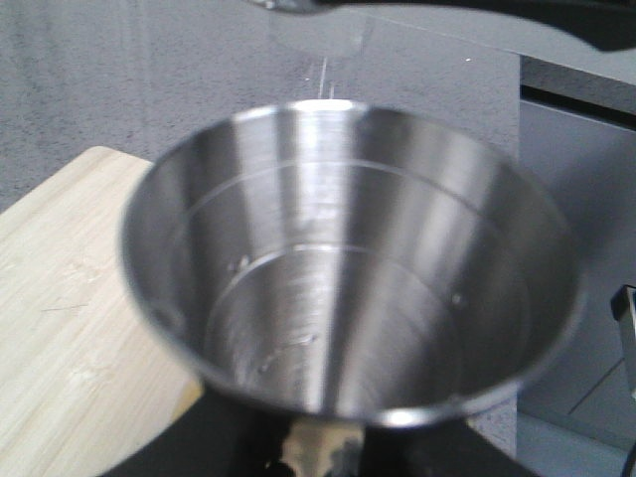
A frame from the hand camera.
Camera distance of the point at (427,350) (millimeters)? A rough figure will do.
131 millimetres
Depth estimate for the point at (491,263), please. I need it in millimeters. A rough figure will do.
115 millimetres
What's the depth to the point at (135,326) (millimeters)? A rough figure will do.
242 millimetres
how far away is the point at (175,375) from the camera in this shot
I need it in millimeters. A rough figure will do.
225 millimetres
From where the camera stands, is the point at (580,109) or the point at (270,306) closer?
the point at (270,306)
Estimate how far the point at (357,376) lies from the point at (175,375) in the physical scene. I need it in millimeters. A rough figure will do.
116 millimetres
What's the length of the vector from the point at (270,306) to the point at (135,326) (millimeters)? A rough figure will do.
132 millimetres
